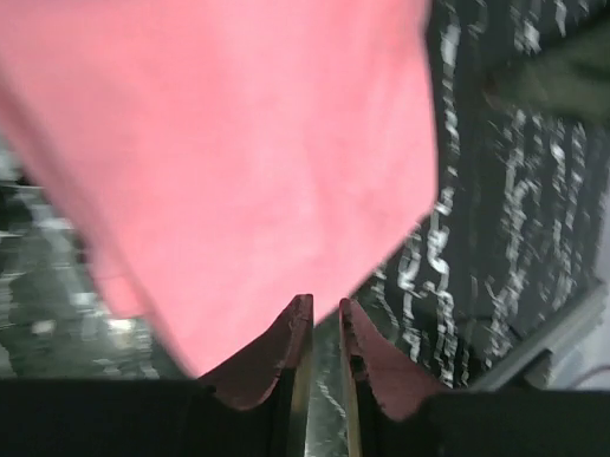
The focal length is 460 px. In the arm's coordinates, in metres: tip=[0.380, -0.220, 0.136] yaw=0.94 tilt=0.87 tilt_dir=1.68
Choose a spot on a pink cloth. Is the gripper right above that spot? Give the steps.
Pink cloth: at (224, 116)
Where the gripper would land: (187, 235)
Offset right in the picture ≈ 0.022 m
Offset up in the picture ≈ 0.055 m
Picture right, in the arm's axes = (cos(yaw), sin(yaw)) = (cos(0.94), sin(0.94)) = (0.590, 0.808)
Picture up, in the arm's axes = (-sin(yaw), cos(yaw)) = (-0.808, 0.590)
Move = offset right × picture right + offset up × picture up = 0.022 × (0.590, 0.808) + 0.055 × (-0.808, 0.590) = (-0.031, 0.050) m
Target = tip + move = (0.380, -0.220) + (-0.031, 0.050) = (0.349, -0.170) m
Length of the move = √((-0.031)² + 0.050²) = 0.059 m
Lined up (within 0.02 m)? 0.059 ≥ 0.02, so no
